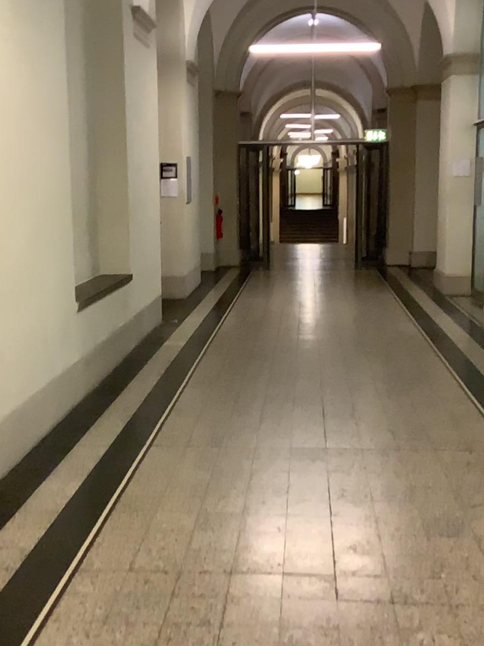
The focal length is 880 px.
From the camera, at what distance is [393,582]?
3.30 metres

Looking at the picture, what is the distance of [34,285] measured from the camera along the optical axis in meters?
4.91

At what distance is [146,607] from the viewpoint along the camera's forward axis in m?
3.13

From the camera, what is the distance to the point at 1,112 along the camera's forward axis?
175 inches

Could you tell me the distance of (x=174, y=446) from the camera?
4942mm

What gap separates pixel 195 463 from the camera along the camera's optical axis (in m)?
4.66

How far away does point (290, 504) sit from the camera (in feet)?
13.4

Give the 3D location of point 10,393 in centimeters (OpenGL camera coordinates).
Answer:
(-122, -37, -461)

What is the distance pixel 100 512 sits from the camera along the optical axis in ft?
13.1

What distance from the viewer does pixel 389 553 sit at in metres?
3.55
